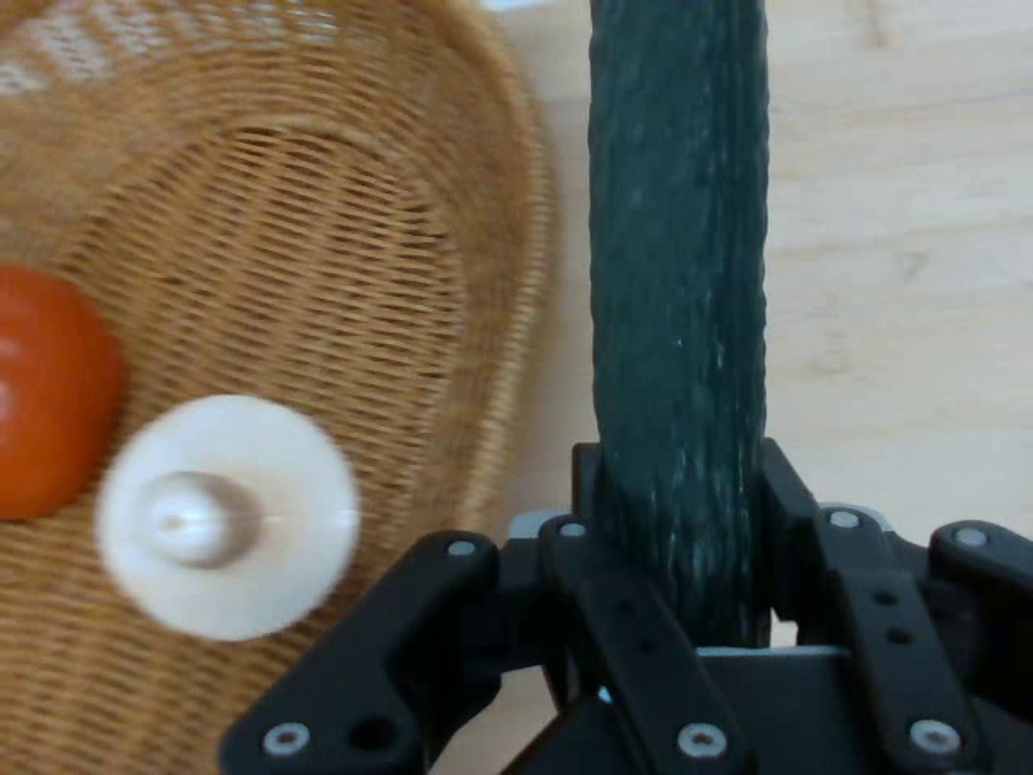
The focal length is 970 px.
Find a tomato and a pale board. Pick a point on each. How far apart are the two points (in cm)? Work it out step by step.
Tomato: pixel (47, 397), depth ≈ 31.7 cm
Pale board: pixel (906, 242), depth ≈ 34.5 cm
Difference across the image ≈ 29.2 cm
Depth difference = 34.5 - 31.7 = 2.8 cm
Total distance = √(difference across the image² + depth difference²) = √(29.2² + 2.8²) = 29.3 cm
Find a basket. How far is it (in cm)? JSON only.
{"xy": [325, 225], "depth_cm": 36.5}
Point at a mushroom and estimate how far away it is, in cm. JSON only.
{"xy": [226, 515], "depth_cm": 28.7}
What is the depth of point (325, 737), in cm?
10.3
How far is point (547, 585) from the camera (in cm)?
14.4
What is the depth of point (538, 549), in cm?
15.3
